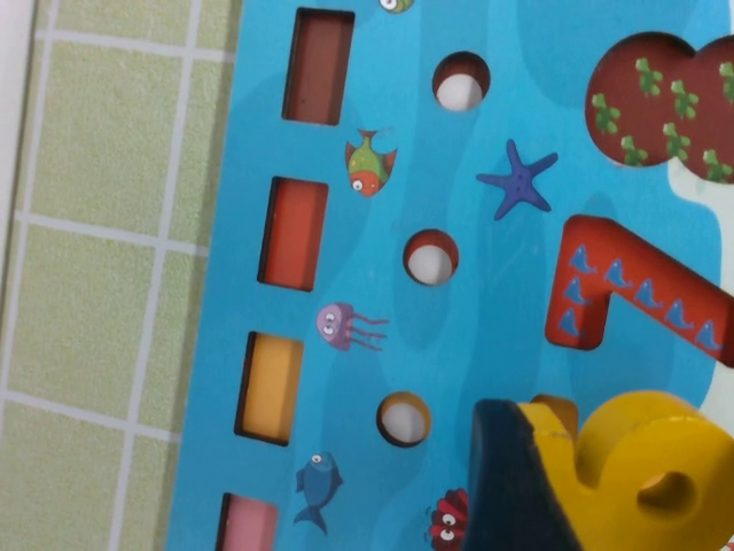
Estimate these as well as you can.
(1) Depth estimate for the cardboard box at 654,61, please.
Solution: I don't see the cardboard box anywhere in the frame.
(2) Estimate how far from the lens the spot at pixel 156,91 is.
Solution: The distance between the camera and the spot at pixel 156,91 comes out to 6.8 inches.
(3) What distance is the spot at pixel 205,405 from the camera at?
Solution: The spot at pixel 205,405 lies at roughly 6.4 inches from the camera.
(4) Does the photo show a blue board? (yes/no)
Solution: Yes.
